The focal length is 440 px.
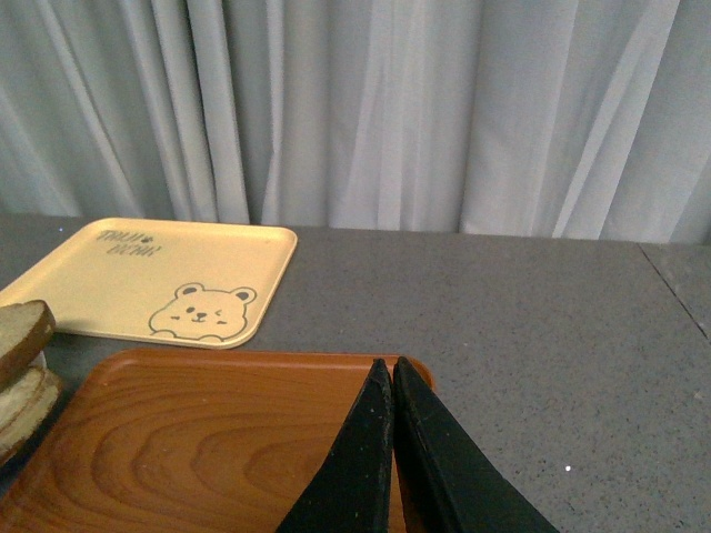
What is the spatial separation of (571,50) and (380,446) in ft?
1.664

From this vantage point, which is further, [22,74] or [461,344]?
[22,74]

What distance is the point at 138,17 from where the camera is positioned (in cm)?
48.8

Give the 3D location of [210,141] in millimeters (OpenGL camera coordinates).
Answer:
(-192, 172, -583)

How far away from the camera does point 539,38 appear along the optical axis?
44.0 centimetres

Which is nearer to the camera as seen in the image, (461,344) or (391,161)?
(461,344)

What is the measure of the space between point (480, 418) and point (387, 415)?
1.052 ft

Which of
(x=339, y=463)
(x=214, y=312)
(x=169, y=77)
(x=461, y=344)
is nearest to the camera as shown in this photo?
(x=339, y=463)

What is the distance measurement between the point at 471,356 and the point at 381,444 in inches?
14.70

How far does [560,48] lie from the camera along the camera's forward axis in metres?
0.438

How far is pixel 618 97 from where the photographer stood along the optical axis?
1.530ft

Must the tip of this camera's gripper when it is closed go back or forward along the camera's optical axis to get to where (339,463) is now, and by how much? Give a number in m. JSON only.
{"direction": "back", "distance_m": 0.033}

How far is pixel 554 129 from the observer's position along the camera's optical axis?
19.74 inches

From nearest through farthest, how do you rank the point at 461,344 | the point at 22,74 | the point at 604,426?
the point at 604,426 → the point at 461,344 → the point at 22,74

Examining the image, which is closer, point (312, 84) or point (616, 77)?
point (616, 77)

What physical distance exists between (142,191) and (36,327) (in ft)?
1.137

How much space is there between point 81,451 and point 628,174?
0.636 metres

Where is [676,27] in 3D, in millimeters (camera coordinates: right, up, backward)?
(319, 244, -437)

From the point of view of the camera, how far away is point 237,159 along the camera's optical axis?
1.927 ft

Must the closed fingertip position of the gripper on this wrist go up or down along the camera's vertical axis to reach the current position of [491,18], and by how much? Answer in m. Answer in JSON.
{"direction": "up", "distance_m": 0.289}

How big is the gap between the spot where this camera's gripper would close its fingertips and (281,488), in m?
0.263

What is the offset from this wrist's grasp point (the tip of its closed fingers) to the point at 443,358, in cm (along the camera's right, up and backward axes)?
(7.6, -6.0, -32.3)

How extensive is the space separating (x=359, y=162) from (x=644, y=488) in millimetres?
431

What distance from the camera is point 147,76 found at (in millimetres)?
525

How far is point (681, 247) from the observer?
1.913 ft

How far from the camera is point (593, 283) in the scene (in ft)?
1.703

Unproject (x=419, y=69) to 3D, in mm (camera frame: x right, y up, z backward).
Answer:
(72, 231, -503)
